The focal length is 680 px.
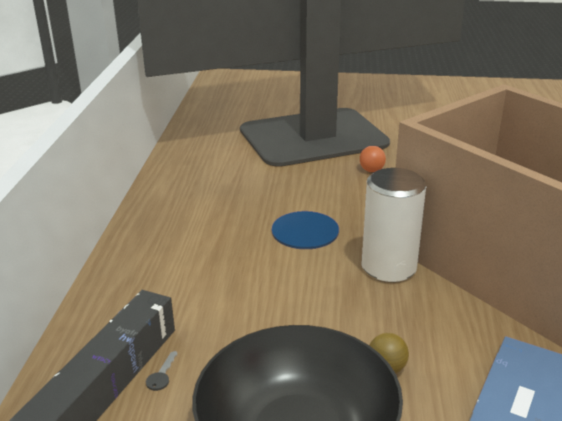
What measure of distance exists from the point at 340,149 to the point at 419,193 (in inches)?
14.23

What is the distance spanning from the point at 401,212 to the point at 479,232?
0.088 meters

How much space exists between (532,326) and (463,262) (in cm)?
10.2

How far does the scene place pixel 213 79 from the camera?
1.397 m

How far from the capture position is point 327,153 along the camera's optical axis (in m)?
1.075

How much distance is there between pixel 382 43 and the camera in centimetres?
110.6

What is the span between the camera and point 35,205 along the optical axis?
698 mm

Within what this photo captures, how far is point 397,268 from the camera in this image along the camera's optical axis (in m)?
0.781

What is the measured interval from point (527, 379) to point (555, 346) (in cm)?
8.2

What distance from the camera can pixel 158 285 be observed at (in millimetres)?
798

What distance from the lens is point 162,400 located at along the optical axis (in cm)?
64.3

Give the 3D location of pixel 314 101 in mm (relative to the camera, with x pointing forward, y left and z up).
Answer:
(1083, -52, 173)

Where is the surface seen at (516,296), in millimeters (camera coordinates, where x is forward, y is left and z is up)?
(723, -253, -93)

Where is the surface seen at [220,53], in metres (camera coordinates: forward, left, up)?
(1.019, 0.090, 0.234)

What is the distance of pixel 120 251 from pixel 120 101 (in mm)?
217

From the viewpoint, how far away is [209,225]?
2.990 feet

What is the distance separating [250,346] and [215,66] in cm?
51.3

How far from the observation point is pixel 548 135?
2.757 feet
